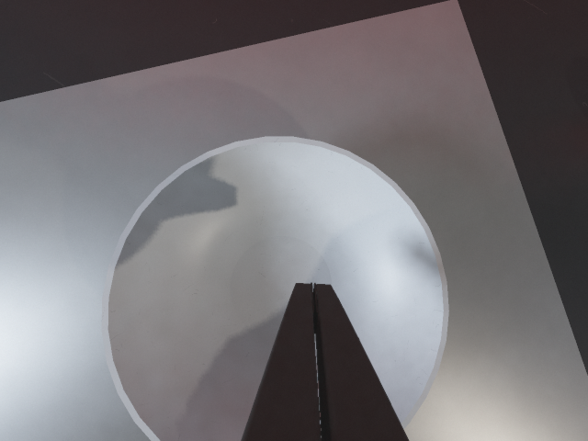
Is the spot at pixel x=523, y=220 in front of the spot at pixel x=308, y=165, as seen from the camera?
No
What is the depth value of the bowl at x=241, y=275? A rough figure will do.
167 mm
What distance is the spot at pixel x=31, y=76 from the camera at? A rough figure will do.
170 mm
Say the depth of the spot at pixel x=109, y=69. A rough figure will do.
174 mm
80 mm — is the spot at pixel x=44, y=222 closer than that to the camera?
No
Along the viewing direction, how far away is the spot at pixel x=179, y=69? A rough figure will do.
177 mm
